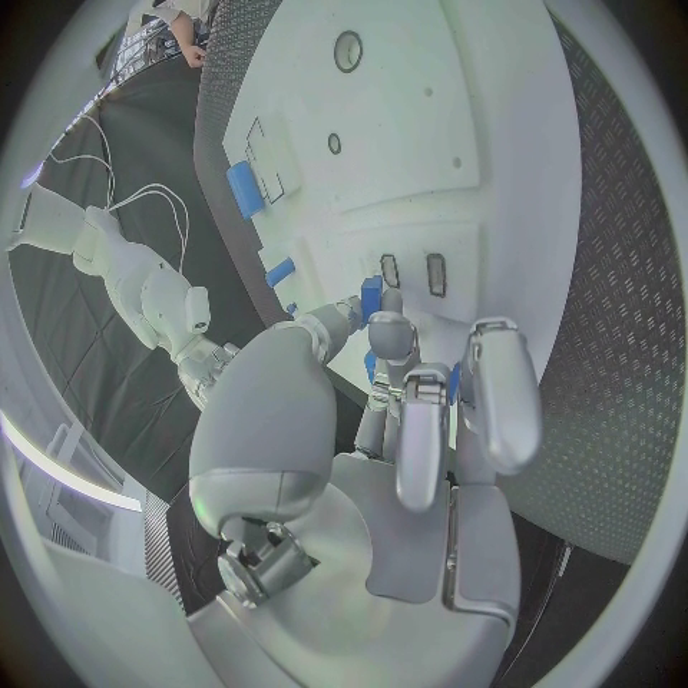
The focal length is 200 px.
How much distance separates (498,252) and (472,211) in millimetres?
23

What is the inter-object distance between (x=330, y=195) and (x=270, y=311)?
0.439 m

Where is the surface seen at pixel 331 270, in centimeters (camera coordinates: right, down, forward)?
(-1.6, -6.5, 20.1)

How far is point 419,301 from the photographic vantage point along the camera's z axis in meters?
0.134

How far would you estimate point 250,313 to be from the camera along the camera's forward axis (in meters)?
1.112

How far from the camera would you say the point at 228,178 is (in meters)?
0.195

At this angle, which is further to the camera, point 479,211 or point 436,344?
point 436,344

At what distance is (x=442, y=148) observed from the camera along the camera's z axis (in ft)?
0.227

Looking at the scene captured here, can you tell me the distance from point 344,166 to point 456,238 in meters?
0.085

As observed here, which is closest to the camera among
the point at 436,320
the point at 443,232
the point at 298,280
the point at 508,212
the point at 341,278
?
the point at 508,212

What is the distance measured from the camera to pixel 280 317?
0.476 m

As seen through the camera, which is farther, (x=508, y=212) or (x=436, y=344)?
(x=436, y=344)

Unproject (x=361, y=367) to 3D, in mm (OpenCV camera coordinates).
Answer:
(22, 26, 285)

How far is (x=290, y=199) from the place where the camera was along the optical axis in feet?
0.613

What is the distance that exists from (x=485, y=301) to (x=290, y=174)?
18.3 centimetres

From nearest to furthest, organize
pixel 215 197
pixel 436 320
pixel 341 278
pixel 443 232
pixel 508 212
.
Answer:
pixel 508 212, pixel 443 232, pixel 436 320, pixel 341 278, pixel 215 197

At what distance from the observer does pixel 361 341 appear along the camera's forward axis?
243 millimetres

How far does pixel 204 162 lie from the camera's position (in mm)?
336

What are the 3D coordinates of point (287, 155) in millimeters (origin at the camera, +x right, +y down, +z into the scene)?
(-55, -142, 143)

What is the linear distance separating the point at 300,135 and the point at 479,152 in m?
0.139

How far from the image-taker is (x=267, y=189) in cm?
17.4

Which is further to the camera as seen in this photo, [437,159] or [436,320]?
[436,320]

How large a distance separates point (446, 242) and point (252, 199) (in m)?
0.242
